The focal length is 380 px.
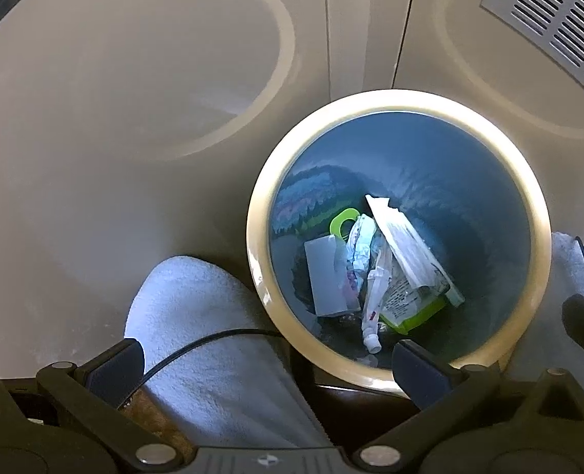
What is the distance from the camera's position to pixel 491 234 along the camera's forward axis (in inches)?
15.81

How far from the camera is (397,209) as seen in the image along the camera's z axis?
0.55 metres

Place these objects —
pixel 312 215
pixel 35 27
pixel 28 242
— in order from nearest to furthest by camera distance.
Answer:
1. pixel 35 27
2. pixel 28 242
3. pixel 312 215

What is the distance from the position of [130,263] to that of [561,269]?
40.8 centimetres

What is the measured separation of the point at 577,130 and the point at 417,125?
17.0 centimetres

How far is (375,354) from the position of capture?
418mm

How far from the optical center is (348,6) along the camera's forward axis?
0.31 m

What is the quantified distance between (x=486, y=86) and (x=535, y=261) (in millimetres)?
172

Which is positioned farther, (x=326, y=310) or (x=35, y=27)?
(x=326, y=310)

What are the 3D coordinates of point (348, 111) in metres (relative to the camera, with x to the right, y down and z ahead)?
(0.053, -0.117, 0.340)

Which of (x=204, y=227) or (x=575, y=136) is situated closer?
(x=575, y=136)

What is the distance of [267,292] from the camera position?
0.31m

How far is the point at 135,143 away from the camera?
222 mm

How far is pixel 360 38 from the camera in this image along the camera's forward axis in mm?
372

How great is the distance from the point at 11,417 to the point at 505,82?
39.3 centimetres

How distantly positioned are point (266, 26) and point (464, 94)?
0.739 ft

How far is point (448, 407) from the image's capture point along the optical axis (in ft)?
0.24

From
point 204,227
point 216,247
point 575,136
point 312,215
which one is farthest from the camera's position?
point 312,215

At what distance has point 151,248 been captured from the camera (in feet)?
1.07

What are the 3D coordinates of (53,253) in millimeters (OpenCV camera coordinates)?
(-157, 10, 217)

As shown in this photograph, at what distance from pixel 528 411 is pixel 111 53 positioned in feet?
0.70

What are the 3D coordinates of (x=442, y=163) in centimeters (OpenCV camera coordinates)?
(17.9, -8.7, 42.4)

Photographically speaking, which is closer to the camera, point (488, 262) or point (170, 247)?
point (170, 247)
